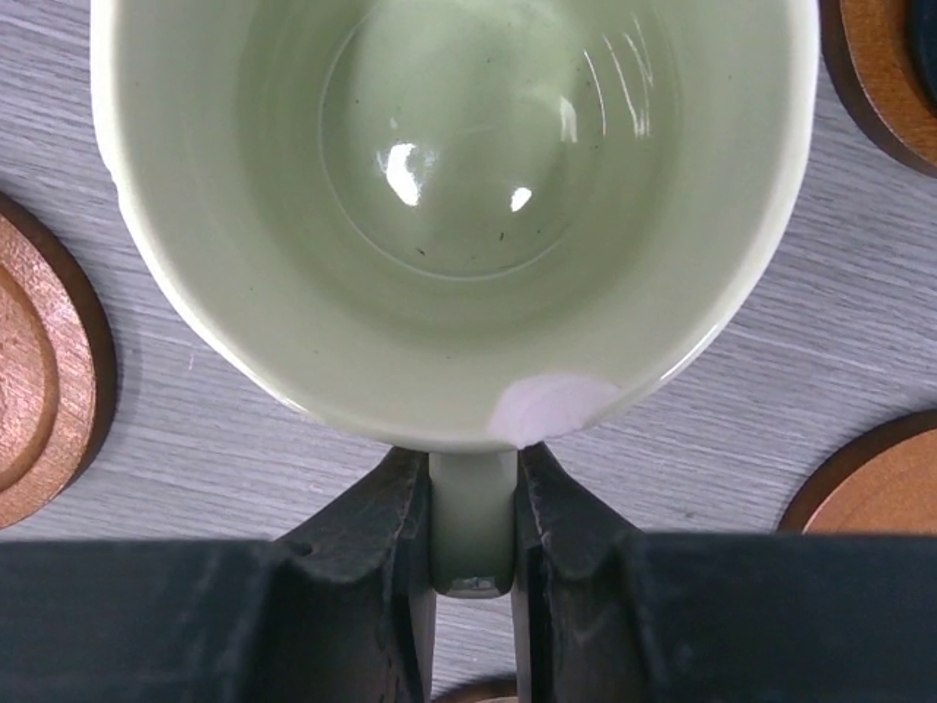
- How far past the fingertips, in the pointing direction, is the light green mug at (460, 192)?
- About 5.2 cm, forward only.
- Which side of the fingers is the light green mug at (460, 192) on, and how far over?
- Looks like 0.4 cm to the left.
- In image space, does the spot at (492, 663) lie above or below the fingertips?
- The spot at (492, 663) appears below the fingertips in the frame.
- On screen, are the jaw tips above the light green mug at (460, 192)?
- No.
